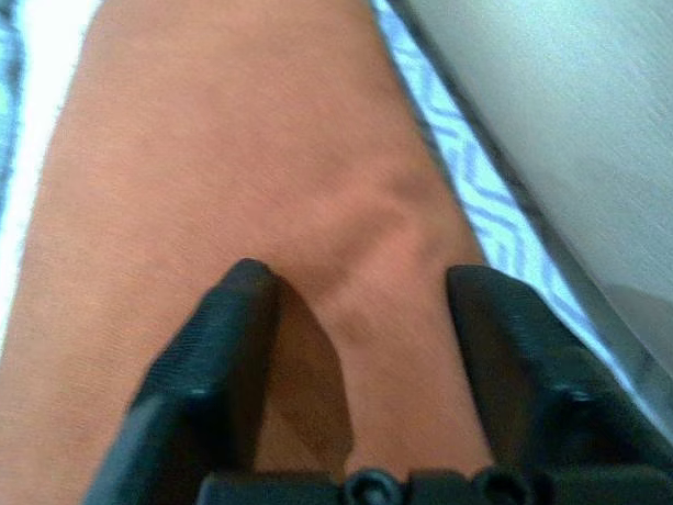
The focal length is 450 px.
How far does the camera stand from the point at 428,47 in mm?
212

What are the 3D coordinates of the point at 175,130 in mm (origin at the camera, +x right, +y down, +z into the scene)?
(-48, -36, 131)

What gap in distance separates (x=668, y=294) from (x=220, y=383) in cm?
11.5

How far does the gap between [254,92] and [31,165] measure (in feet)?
1.353

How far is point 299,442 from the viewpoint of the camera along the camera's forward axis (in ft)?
0.315

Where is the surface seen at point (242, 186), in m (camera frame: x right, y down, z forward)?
(-0.025, -0.018, 0.119)

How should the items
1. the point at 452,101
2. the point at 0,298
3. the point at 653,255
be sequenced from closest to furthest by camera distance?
the point at 653,255 < the point at 452,101 < the point at 0,298

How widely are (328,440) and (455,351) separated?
33 millimetres

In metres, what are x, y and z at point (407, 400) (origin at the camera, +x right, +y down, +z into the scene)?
(0.015, 0.031, 0.094)

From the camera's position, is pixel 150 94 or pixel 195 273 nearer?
pixel 195 273

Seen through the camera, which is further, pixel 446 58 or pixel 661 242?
pixel 446 58

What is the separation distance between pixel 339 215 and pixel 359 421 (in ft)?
0.162

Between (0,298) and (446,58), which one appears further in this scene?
(0,298)

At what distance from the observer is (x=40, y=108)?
1.555ft

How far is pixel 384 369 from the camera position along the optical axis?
0.097 meters

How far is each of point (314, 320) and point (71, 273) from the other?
2.78 inches

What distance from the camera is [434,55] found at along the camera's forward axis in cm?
21.0

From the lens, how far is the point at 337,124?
127 millimetres

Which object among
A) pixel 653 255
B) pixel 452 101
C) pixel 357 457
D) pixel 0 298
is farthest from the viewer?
pixel 0 298

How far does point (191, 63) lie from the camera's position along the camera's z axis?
0.143m

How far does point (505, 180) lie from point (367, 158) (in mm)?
78

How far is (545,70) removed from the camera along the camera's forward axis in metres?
0.131

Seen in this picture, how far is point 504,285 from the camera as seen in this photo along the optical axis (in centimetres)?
8.6
